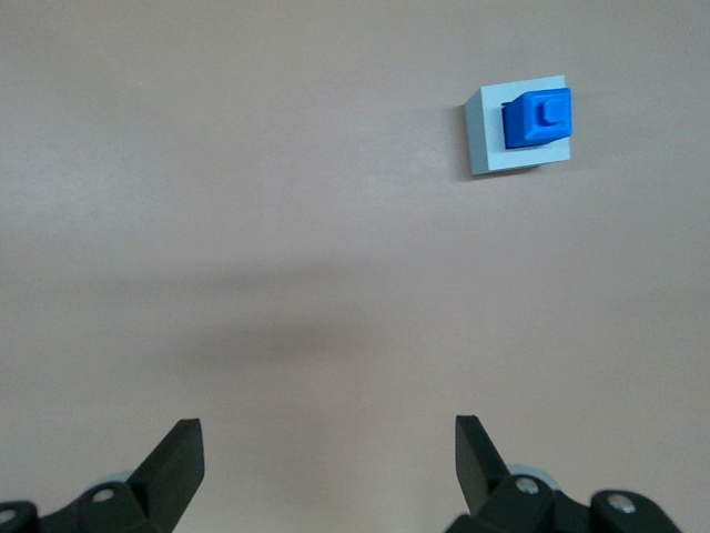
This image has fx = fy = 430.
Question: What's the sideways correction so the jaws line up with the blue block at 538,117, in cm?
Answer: right 18.2 cm

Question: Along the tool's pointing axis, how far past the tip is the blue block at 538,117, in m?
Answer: 0.284 m

